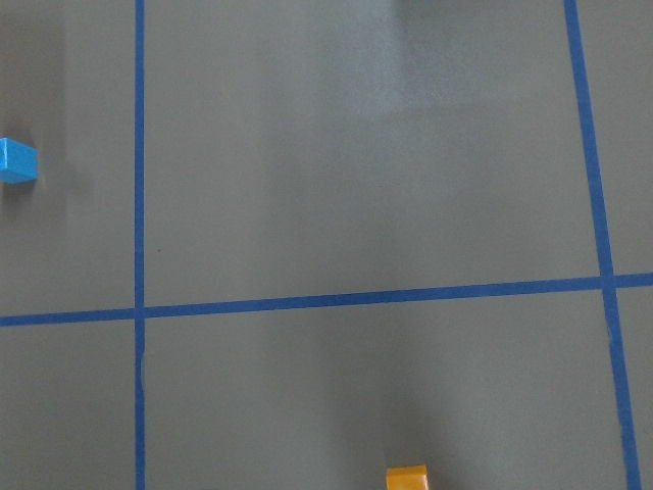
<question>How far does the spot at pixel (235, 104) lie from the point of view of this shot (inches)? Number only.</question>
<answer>17.5</answer>
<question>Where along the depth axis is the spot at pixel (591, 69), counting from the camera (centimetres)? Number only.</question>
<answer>38.7</answer>
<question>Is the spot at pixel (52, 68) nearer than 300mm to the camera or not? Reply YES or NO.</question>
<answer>NO</answer>
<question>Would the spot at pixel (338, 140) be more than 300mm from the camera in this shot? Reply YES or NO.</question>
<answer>YES</answer>
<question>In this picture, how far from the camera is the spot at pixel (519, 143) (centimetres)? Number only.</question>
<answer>39.1</answer>
